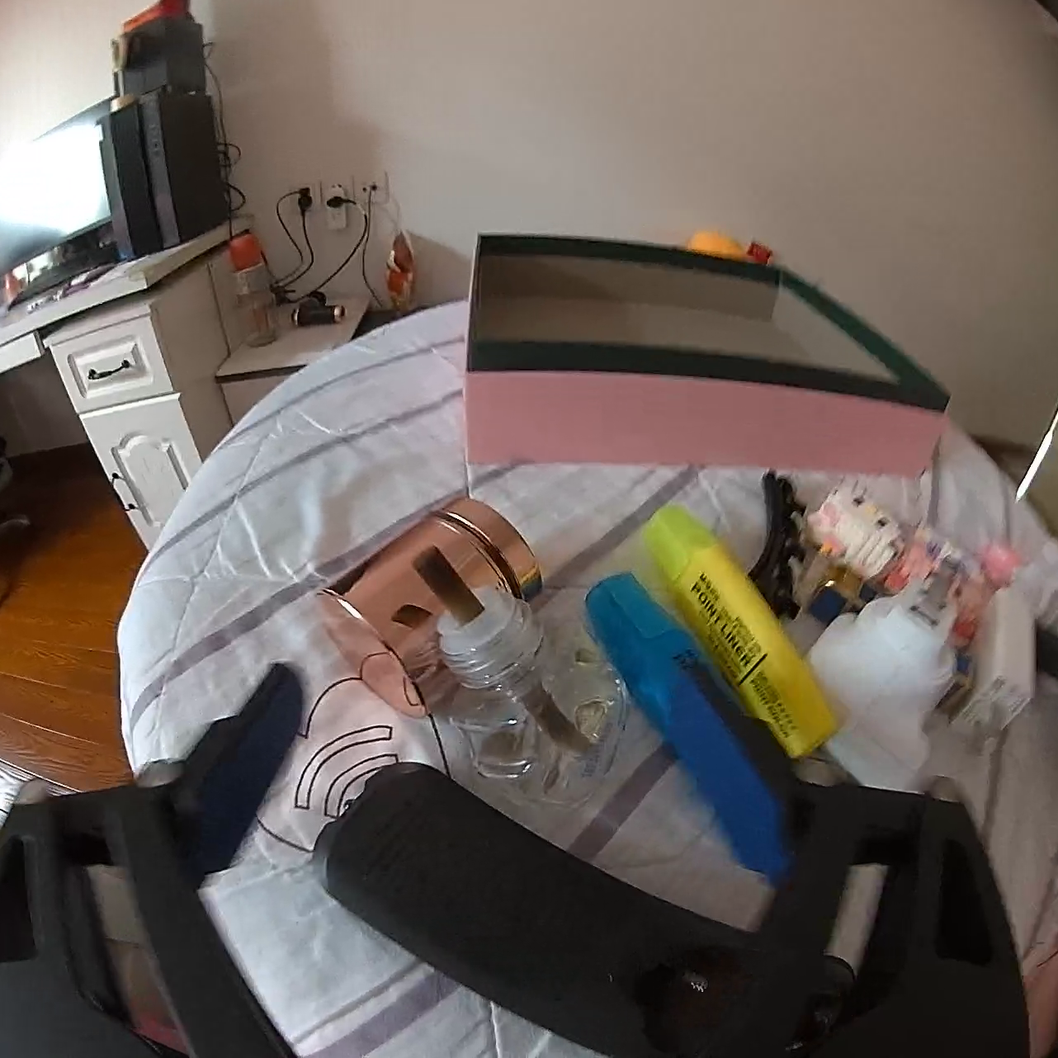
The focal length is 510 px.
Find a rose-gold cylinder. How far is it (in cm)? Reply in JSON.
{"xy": [382, 612], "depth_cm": 11.8}
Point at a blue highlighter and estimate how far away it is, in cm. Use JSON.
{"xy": [735, 762], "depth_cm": 7.2}
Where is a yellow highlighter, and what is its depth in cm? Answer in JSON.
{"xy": [717, 597], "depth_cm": 14.7}
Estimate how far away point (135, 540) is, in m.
1.186
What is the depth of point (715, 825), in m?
0.109
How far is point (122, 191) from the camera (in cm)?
66.7
